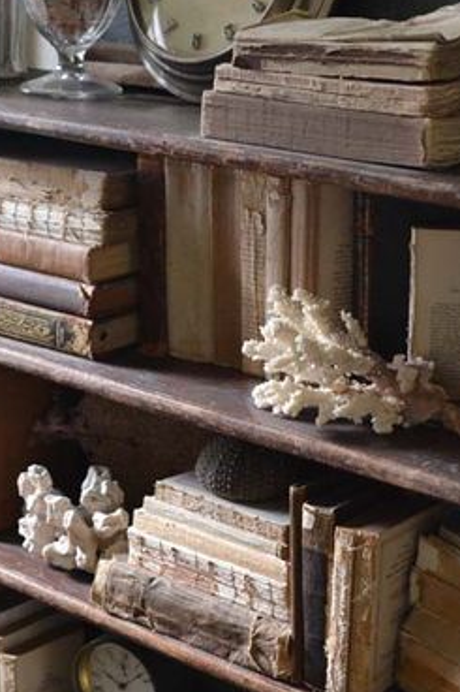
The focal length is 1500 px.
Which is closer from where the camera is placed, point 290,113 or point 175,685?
point 290,113

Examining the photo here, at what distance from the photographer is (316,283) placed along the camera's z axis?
1632 mm

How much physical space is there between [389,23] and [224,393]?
0.45 metres

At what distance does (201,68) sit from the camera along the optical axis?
182cm

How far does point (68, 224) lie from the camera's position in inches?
69.5

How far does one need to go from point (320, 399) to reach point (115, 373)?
29 cm

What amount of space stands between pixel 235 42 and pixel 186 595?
2.06ft

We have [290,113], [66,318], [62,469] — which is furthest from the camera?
[62,469]

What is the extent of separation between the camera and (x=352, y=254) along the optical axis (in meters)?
1.63

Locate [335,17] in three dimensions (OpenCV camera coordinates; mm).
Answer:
(117, -367, 1658)

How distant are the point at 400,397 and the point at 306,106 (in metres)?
0.31

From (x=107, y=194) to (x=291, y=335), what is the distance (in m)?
0.31

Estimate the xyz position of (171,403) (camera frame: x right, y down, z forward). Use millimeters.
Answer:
(-63, 62, 1644)

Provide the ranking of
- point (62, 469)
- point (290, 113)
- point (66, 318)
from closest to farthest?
1. point (290, 113)
2. point (66, 318)
3. point (62, 469)

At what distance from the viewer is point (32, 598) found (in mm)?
2086

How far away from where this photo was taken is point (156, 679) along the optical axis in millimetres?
1905

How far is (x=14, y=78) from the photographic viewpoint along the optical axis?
2.05 metres

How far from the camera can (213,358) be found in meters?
1.76

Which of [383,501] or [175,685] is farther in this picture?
[175,685]

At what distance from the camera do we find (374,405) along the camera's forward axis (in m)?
1.52

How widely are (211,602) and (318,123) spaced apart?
0.56m

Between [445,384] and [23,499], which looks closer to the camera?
[445,384]

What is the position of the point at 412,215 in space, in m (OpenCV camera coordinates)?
(0.21, -0.15, 1.70)
